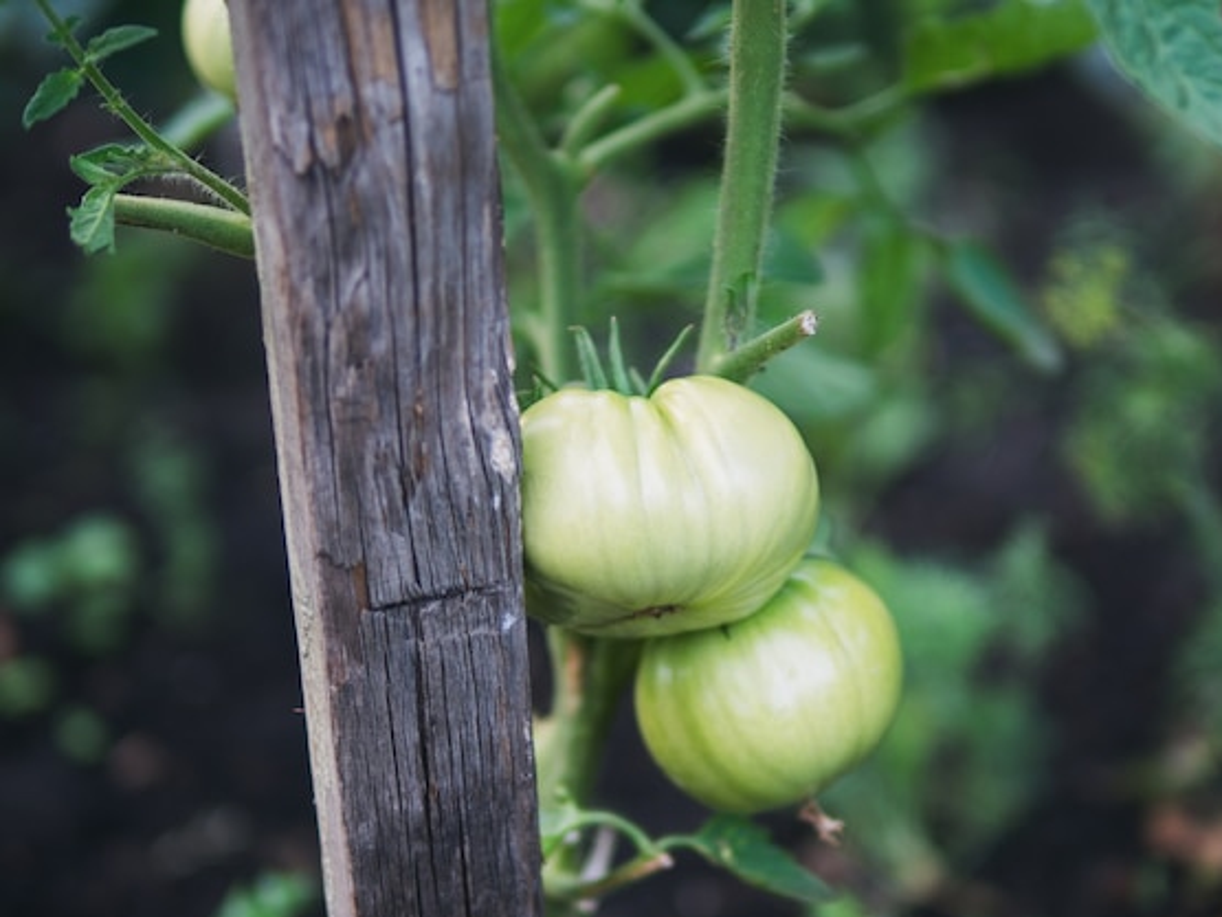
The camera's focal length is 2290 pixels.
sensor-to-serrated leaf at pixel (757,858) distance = 680 millimeters
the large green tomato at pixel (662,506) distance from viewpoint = 594 millimeters
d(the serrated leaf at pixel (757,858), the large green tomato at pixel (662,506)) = 138 millimeters
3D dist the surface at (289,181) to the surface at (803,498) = 159 millimeters
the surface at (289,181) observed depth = 561 millimeters
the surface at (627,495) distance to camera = 593 millimeters
